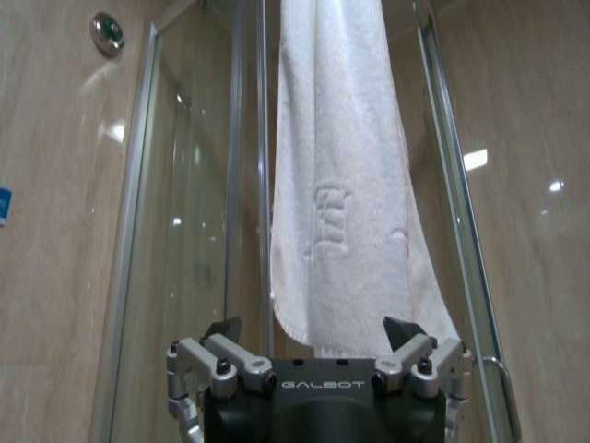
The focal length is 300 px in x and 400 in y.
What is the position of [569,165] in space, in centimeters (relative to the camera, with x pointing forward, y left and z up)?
(102.4, -93.6, 15.5)

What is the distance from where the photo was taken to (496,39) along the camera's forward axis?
1.253 m

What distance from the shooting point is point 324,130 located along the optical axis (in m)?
0.551

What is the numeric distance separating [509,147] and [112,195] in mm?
1372

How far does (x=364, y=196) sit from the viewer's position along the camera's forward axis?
0.494m

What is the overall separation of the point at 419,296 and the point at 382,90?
0.283 meters

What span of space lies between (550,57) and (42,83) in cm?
164.5

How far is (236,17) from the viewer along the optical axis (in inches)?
31.76

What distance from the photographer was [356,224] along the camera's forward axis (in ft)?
1.574

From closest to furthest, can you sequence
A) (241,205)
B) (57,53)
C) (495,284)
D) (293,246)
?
(293,246) < (241,205) < (57,53) < (495,284)

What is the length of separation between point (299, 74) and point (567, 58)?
1.120m

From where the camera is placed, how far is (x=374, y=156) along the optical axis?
0.514 metres

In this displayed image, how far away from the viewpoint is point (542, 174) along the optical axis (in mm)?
1061

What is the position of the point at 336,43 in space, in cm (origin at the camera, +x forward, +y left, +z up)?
(60.4, -8.1, 27.5)

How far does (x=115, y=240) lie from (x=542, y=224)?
1.361m

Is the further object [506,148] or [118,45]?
[506,148]

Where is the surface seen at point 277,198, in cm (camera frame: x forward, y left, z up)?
(58.0, 3.7, 3.9)

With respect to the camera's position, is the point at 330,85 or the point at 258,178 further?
the point at 258,178

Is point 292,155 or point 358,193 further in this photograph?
point 292,155

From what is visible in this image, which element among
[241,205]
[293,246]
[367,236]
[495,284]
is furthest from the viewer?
[495,284]

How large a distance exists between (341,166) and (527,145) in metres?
0.993

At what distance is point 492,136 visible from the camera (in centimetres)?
118.0

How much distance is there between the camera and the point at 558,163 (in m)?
1.042
